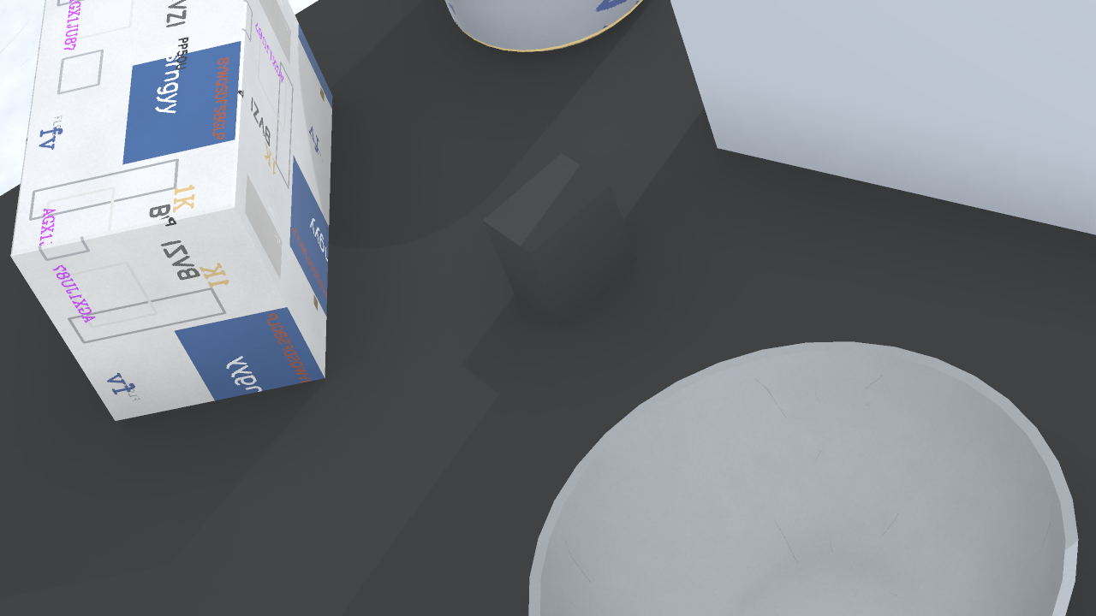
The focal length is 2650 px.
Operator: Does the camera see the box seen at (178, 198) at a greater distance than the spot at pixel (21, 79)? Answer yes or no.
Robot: no
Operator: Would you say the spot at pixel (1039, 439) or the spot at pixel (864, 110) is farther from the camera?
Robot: spot at pixel (864, 110)
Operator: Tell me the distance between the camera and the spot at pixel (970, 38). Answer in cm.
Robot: 70.8
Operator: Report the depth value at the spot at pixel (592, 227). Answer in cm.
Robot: 76.6
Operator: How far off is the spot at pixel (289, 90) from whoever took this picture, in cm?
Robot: 81.7
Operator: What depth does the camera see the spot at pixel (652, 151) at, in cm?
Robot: 81.4
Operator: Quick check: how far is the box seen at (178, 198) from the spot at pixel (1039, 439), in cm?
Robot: 24.8
